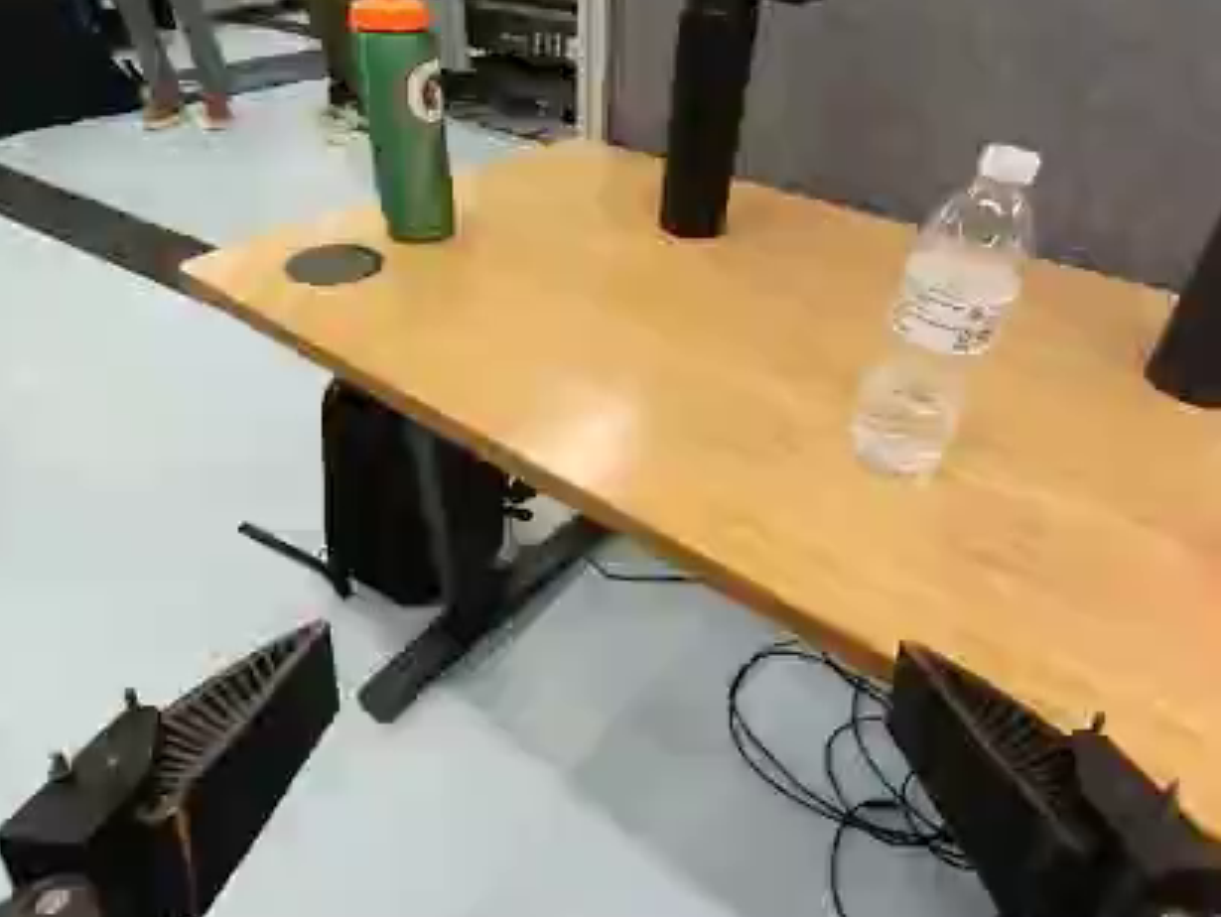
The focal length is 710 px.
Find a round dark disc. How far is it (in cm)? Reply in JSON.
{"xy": [335, 269], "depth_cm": 66.1}
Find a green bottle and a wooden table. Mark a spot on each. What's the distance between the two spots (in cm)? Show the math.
Green bottle: at (406, 123), depth ≈ 64.1 cm
Wooden table: at (614, 361), depth ≈ 55.9 cm
Difference in the image plane ≈ 29.8 cm
Depth difference = 64.1 − 55.9 = 8.2 cm
Total distance = √(difference in the image plane² + depth difference²) = √(29.8² + 8.2²) = 30.9 cm
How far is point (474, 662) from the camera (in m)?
1.131
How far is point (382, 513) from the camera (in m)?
1.123
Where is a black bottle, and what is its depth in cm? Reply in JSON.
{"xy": [713, 96], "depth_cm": 66.0}
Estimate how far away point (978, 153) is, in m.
0.751
